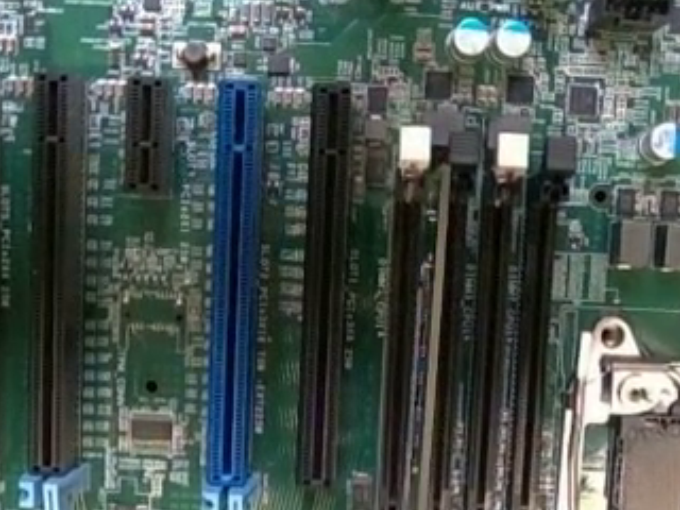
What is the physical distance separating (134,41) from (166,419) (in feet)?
0.286

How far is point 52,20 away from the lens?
19.5cm

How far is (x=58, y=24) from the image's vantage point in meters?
0.195

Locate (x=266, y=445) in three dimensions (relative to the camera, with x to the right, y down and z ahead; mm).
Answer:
(-17, 45, 195)

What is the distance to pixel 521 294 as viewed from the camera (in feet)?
0.632

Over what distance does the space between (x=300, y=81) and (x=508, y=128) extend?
0.159 ft

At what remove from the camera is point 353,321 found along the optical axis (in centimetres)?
19.5

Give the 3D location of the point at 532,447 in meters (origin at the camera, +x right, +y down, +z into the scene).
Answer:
(0.045, 0.045, 0.192)

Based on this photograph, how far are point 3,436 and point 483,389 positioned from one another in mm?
113

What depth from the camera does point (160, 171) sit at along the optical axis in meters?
0.185

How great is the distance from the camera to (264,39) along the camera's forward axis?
0.638 ft

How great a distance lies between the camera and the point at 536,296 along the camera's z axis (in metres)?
0.191

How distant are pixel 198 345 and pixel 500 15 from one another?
102mm

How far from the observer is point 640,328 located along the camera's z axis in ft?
0.638

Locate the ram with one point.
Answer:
[432,345]
